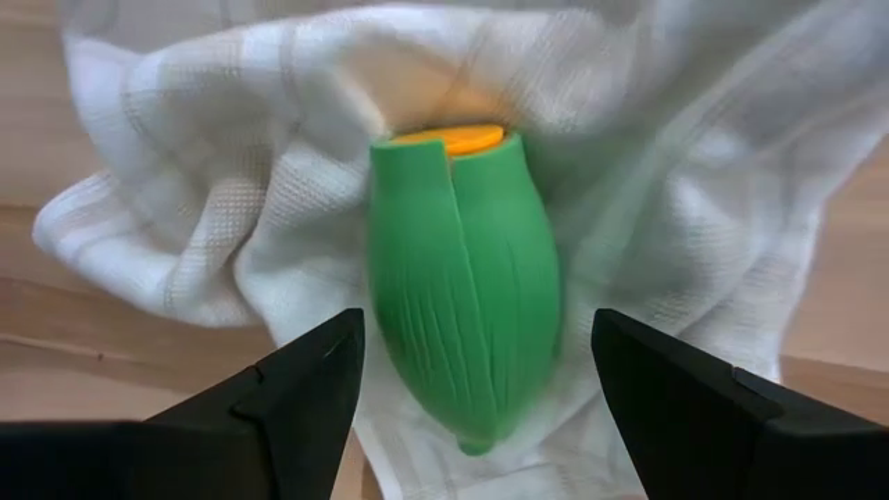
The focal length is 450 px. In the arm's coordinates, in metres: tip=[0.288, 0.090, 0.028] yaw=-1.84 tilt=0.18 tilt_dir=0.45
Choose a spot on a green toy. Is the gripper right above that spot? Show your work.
Green toy: at (464, 259)
Spot straight below the gripper: (488, 332)
Gap right in the picture ~ -0.006 m
Gap up in the picture ~ 0.020 m
Picture right, in the arm's axes = (cos(yaw), sin(yaw)) = (cos(-1.84), sin(-1.84)) = (-0.266, -0.964)
Picture up, in the arm's axes = (-sin(yaw), cos(yaw)) = (0.964, -0.266)
Move = gap right * picture right + gap up * picture up = -0.006 * (-0.266, -0.964) + 0.020 * (0.964, -0.266) = (0.021, 0.000) m
Goal = tip + move = (0.288, 0.090) + (0.021, 0.000) = (0.309, 0.090) m
Distance to move = sqrt(0.021**2 + 0.000**2) = 0.021 m
Lined up (within 0.02 m)? 0.021 >= 0.02, so no
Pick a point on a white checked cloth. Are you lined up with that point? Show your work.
White checked cloth: at (696, 109)
Spot straight below the gripper: (488, 332)
Gap right in the picture ~ 0.039 m
Gap up in the picture ~ 0.051 m
Picture right, in the arm's axes = (cos(yaw), sin(yaw)) = (cos(-1.84), sin(-1.84)) = (-0.266, -0.964)
Picture up, in the arm's axes = (-sin(yaw), cos(yaw)) = (0.964, -0.266)
Move = gap right * picture right + gap up * picture up = 0.039 * (-0.266, -0.964) + 0.051 * (0.964, -0.266) = (0.039, -0.051) m
Goal = tip + move = (0.288, 0.090) + (0.039, -0.051) = (0.327, 0.039) m
Distance to move = sqrt(0.039**2 + (-0.051)**2) = 0.064 m
Lined up (within 0.02 m)? 0.064 >= 0.02, so no
